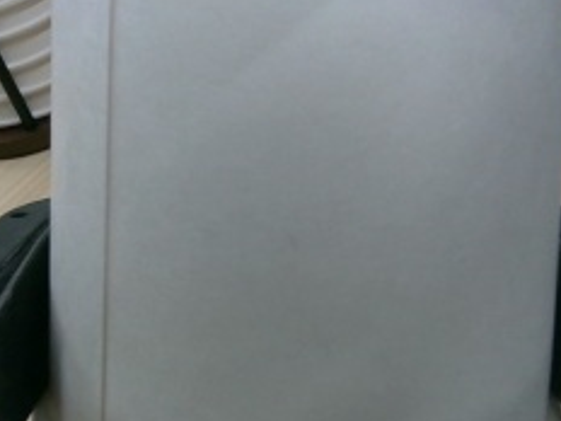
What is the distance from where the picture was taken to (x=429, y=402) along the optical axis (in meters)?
0.064

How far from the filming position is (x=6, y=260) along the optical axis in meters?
0.070

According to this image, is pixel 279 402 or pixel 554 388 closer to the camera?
pixel 279 402

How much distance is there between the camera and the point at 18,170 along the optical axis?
0.263 meters

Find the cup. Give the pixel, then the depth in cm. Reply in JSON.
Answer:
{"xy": [310, 172], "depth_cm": 5.4}

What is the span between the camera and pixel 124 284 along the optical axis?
0.197 ft

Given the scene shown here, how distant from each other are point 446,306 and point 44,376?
0.194 ft

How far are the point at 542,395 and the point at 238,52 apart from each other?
0.209ft

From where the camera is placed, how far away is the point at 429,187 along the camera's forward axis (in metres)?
0.058

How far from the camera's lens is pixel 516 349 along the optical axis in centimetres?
6.9

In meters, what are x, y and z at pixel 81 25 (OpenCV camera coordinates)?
(-0.023, -0.021, 0.058)

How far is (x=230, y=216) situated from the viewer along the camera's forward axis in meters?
0.055

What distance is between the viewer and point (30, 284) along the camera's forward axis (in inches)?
2.87

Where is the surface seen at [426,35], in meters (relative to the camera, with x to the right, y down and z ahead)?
(0.015, -0.018, 0.054)

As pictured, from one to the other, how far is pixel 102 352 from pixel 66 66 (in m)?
0.035

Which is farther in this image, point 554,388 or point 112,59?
point 554,388
